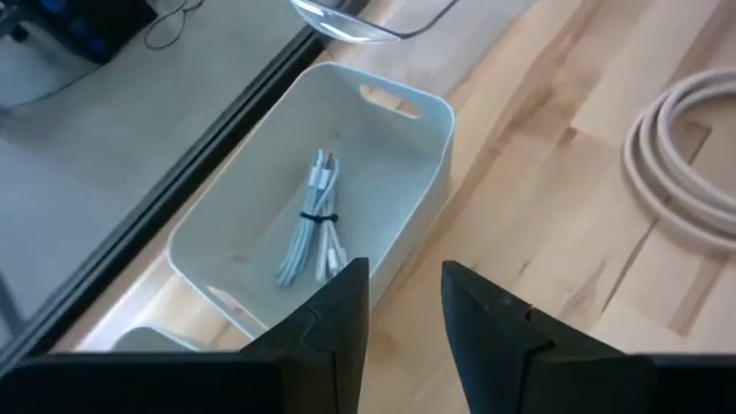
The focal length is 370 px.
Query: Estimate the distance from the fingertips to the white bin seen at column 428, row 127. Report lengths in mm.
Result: 196 mm
